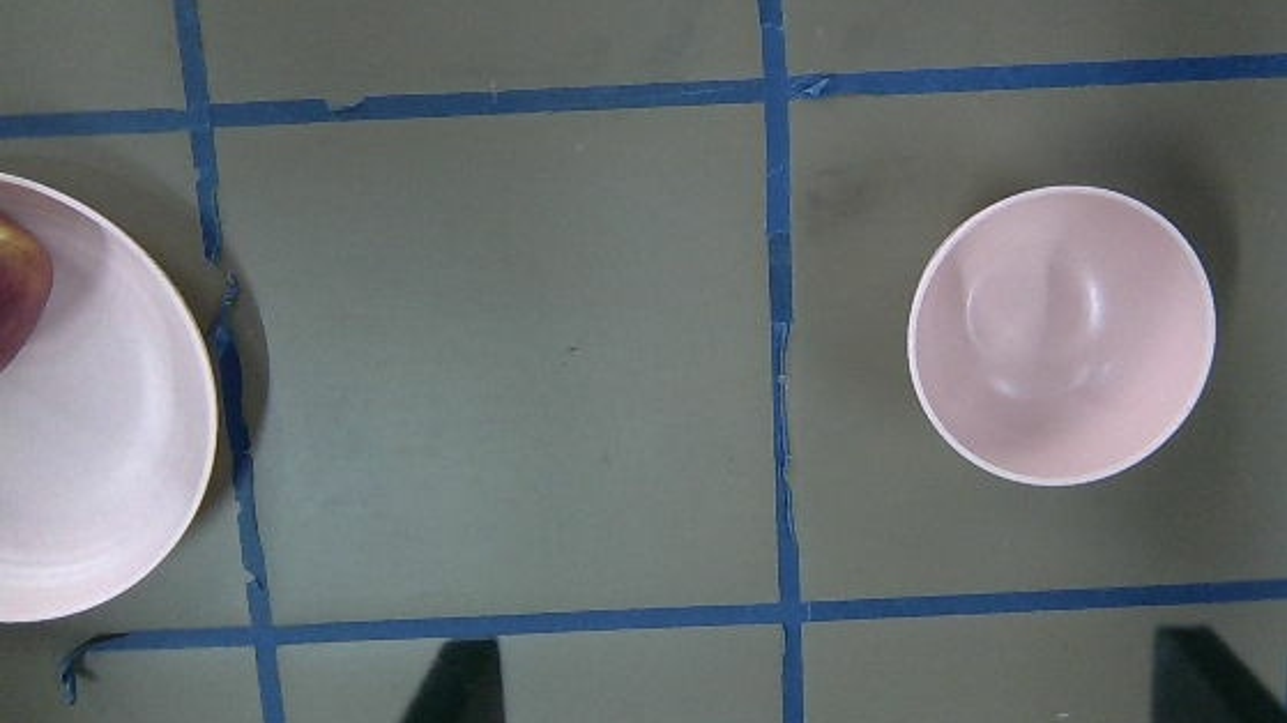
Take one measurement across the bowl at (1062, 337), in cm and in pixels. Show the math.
Actual size ≈ 11.7 cm
Edges: (1061, 187), (1061, 484)
Size in the image = 484 − 187 = 297 px
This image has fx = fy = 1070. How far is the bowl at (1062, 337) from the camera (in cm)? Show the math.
Depth = focal length × actual size ÷ size in the image = 1070 × 11.7 ÷ 297 = 42.2 cm
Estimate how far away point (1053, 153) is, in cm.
45.4
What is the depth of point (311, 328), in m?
0.462
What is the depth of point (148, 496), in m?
0.462
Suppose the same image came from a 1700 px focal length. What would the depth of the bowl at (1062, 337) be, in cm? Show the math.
Depth = focal length × actual size ÷ size in the image = 1700 × 11.7 ÷ 297 = 67.0 cm
